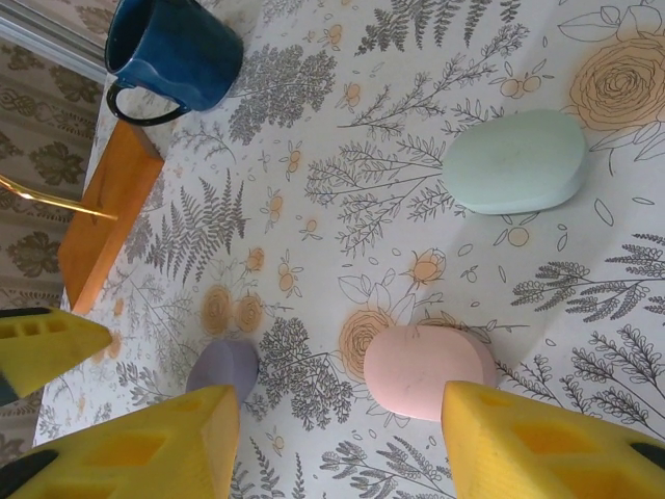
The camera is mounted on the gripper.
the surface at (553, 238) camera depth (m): 0.179
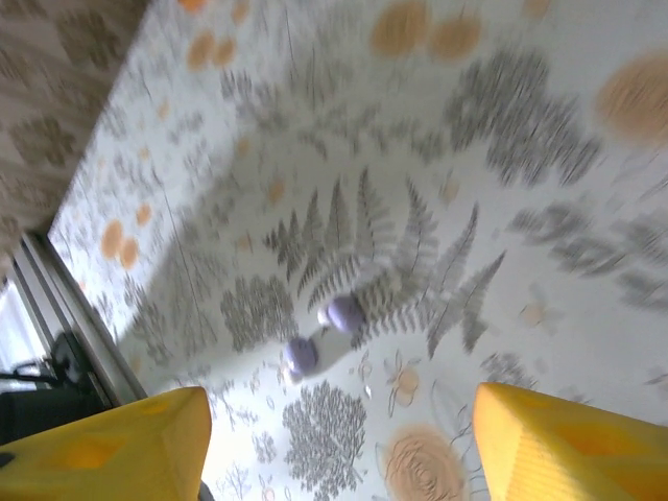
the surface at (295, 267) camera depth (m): 0.262
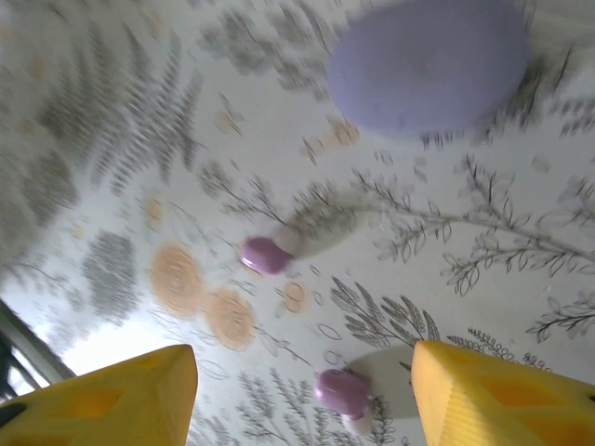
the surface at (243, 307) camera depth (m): 0.178
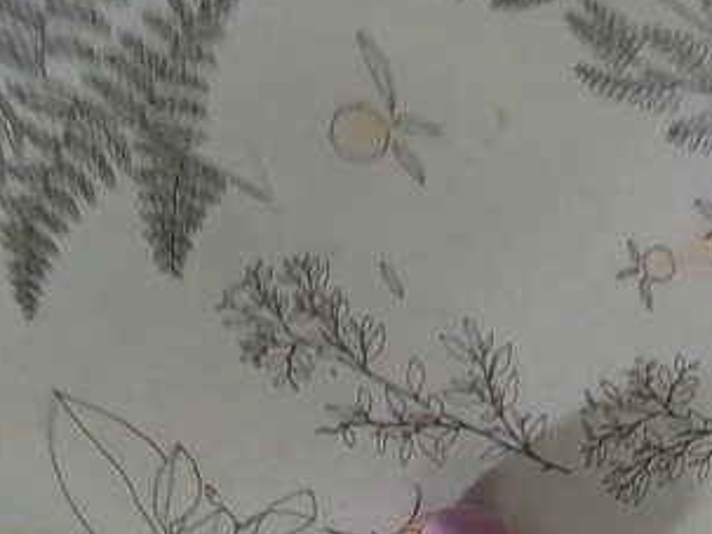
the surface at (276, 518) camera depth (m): 0.134
